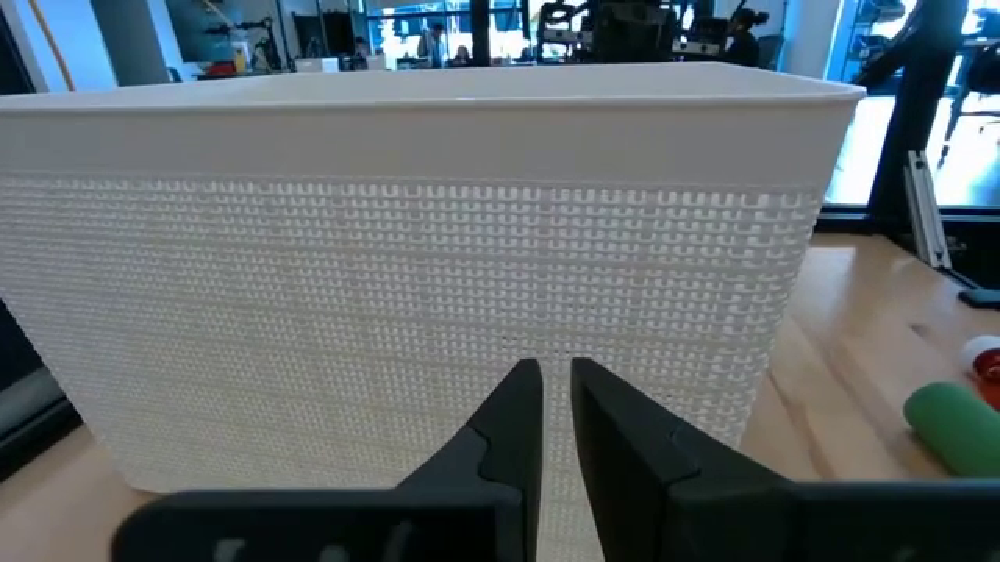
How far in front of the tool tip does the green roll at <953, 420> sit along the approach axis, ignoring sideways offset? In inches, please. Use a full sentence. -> Measured along the approach axis, the fingertips are short of the green roll at <953, 420> by 5.9 inches.
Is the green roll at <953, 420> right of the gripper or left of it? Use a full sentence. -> Aligning the TCP with the green roll at <953, 420> requires a shift to the right.
